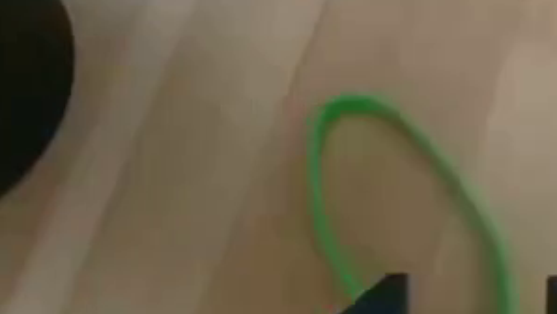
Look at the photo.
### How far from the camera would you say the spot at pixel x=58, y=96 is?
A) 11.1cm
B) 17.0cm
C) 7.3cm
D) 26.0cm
B) 17.0cm

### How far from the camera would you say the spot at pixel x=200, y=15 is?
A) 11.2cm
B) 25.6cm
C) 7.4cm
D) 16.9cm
D) 16.9cm

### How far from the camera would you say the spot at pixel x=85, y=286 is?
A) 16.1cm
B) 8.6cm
A) 16.1cm

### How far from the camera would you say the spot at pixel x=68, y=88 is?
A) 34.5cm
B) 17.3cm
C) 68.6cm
B) 17.3cm

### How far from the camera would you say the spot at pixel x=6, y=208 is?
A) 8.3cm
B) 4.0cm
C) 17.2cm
C) 17.2cm

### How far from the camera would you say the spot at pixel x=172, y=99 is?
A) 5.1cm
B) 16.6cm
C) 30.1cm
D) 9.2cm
B) 16.6cm

